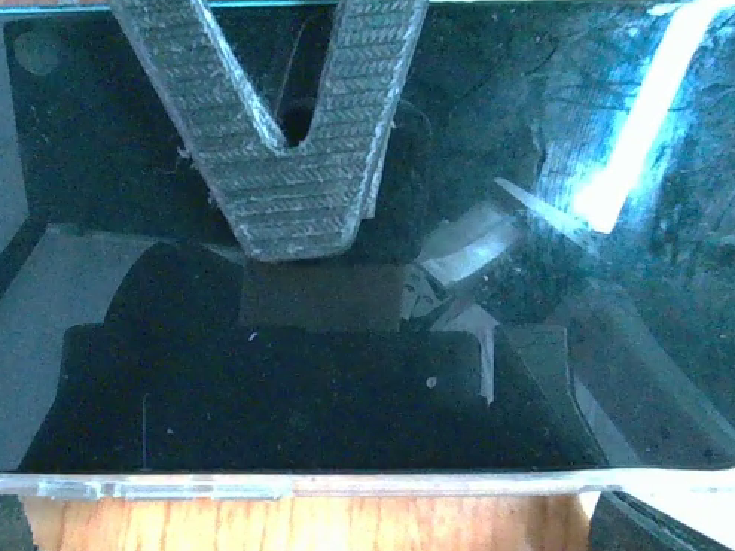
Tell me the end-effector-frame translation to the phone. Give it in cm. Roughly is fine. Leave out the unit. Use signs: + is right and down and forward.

[+4, -3, +1]

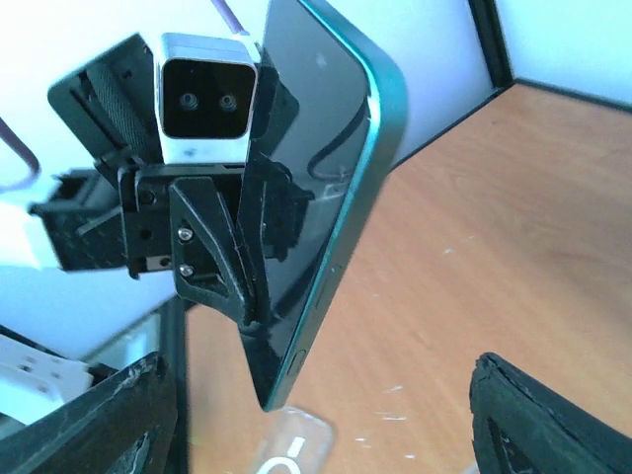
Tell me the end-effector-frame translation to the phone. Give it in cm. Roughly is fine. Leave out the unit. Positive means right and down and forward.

[+0, -4, +2]

